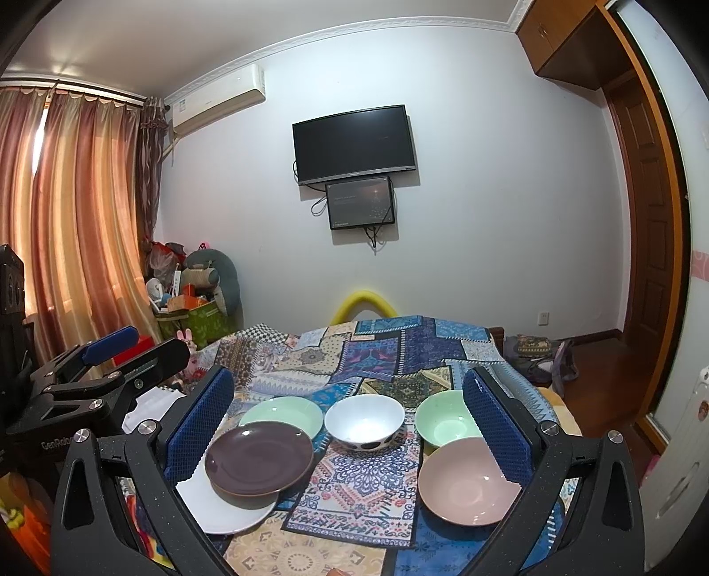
- Work out how far point [373, 369] is from the cluttered green bin at [195, 318]. Answer in mm. Just the number.
= 1292
- I need to know: is point [329, 402] over 440 mm from the camera?
= Yes
- Where in the image do you see a dark brown plate, and how far from the camera (in mm)?
= [259, 456], 414 mm
- Where in the image do you see a green bowl, and how far from the camera (in mm)?
= [444, 418], 466 mm
- How far into the scene is point [566, 318], counting from the camera? Answer in mm. Just the number.
= 1519
